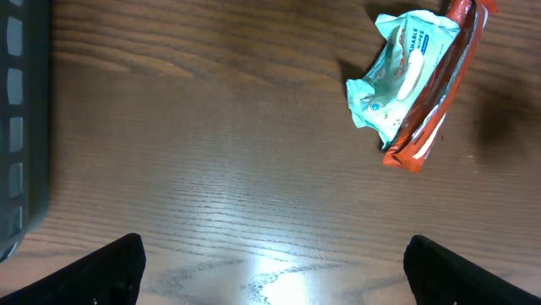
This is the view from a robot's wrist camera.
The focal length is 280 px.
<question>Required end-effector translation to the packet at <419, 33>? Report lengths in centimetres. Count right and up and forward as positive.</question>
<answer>[12, 6, 18]</answer>
